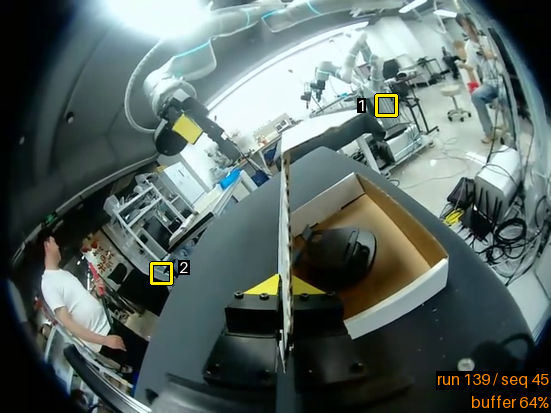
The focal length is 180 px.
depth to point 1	1.39 m
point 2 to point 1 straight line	4.02 m
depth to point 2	2.55 m
